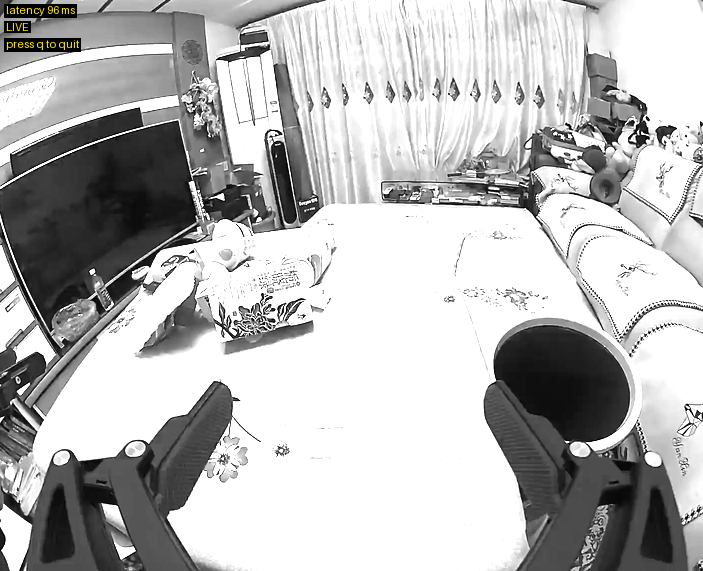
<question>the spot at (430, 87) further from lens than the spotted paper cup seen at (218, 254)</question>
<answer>Yep</answer>
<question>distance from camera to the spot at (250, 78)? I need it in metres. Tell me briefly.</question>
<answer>Maybe 2.17 m.</answer>
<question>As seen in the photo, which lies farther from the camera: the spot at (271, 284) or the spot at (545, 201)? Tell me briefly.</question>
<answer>The spot at (545, 201).</answer>
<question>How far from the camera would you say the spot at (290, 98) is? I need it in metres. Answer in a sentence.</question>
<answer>That's 2.62 m.</answer>
